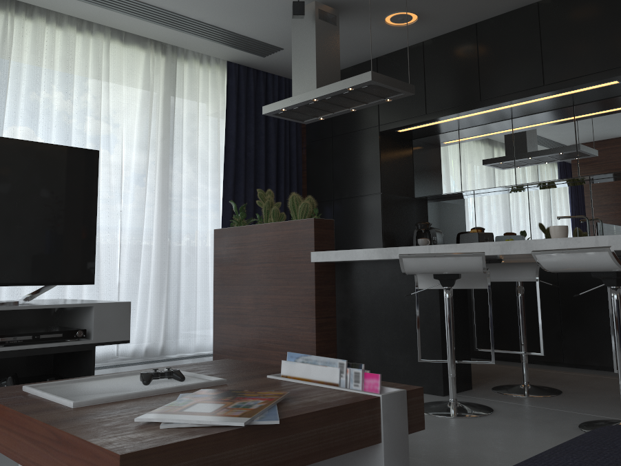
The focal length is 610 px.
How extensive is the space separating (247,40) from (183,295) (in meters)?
2.17

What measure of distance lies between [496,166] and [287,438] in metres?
4.21

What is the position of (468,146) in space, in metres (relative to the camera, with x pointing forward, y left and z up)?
(5.19, -1.35, 0.74)

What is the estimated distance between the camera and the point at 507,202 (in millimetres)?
5130

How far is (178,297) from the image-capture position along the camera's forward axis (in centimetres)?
498

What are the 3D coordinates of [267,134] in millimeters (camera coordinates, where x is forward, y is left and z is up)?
(5722, 408, 935)

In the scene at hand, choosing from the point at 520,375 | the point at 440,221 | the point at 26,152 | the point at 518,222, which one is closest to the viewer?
the point at 26,152

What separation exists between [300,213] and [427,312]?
40.1 inches

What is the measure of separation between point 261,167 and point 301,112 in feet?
4.23

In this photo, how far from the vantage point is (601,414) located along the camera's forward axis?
274 cm

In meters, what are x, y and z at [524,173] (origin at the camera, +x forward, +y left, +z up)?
(4.82, -1.70, 0.48)

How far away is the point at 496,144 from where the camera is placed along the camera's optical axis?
5.00m

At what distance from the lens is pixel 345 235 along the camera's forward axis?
553cm

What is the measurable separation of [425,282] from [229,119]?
9.54 feet

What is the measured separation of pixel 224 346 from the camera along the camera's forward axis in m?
4.24

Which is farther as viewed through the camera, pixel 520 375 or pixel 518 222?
pixel 518 222

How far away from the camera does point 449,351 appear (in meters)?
2.88

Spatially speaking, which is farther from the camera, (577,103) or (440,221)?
(440,221)

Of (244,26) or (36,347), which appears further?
(244,26)

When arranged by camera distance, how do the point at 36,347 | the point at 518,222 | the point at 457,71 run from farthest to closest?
the point at 518,222 → the point at 457,71 → the point at 36,347

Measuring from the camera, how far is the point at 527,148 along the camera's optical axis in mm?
4810

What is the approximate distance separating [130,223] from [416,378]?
2602 millimetres

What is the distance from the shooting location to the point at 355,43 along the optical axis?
502 cm
